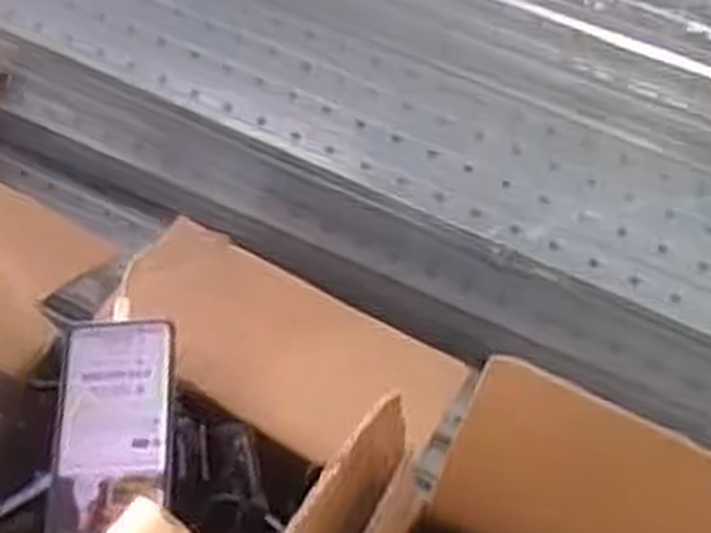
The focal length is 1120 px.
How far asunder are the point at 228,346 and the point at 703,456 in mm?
333

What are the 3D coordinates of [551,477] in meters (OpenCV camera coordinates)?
(0.113, 0.123, 0.667)

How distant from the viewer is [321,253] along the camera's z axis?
109.1 centimetres

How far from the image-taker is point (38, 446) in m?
0.716

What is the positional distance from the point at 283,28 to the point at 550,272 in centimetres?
37.5

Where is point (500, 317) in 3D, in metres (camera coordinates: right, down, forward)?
(0.130, 0.047, 1.043)

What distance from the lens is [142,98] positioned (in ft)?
3.451

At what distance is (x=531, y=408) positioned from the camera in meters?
0.669

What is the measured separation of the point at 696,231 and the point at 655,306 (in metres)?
0.081

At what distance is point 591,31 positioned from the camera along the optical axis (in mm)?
984

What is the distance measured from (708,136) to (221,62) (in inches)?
17.34

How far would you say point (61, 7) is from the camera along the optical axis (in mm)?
1100

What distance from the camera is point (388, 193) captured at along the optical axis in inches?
39.11

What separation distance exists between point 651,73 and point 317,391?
425 millimetres

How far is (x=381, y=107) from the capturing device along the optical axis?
41.04 inches

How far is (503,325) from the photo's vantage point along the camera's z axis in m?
1.047

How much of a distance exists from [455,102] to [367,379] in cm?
32.8

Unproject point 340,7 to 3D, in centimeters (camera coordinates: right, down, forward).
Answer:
(-1.7, -25.6, 111.3)
